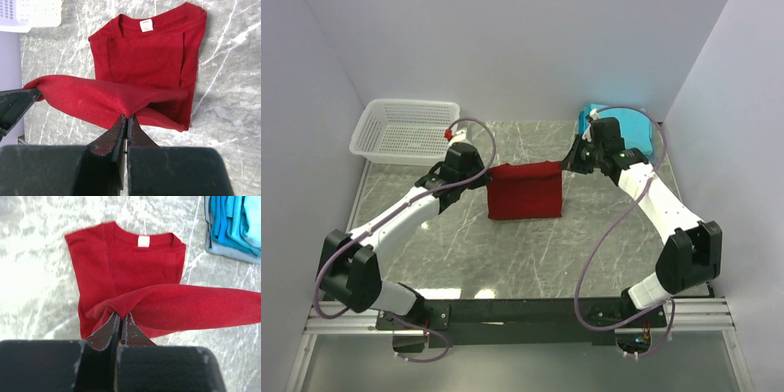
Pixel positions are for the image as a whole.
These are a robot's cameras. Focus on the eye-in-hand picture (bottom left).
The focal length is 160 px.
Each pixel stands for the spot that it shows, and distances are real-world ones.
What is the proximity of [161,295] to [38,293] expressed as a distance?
209mm

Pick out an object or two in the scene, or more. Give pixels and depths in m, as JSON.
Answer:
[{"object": "red cloth", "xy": [171, 306], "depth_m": 0.162}]

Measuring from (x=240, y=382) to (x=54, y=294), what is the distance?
0.628m

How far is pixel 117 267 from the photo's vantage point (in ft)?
1.039

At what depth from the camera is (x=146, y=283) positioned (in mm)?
343

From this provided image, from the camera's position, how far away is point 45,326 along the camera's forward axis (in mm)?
267

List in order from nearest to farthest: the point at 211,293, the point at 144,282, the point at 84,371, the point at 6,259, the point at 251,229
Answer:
1. the point at 84,371
2. the point at 211,293
3. the point at 6,259
4. the point at 144,282
5. the point at 251,229

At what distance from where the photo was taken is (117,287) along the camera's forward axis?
0.309 m

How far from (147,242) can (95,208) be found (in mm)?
126

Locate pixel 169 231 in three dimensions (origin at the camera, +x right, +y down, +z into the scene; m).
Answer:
(0.097, -0.156, 0.390)

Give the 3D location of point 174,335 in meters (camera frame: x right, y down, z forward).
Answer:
(0.110, 0.100, 0.395)

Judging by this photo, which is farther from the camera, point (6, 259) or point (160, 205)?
point (160, 205)

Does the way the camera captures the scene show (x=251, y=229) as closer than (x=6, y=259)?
No

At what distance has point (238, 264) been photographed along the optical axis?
0.525 meters

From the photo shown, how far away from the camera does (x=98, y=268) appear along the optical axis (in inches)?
11.29

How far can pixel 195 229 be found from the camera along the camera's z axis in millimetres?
433

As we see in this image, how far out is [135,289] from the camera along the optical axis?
328 millimetres

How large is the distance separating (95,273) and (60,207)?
131 mm
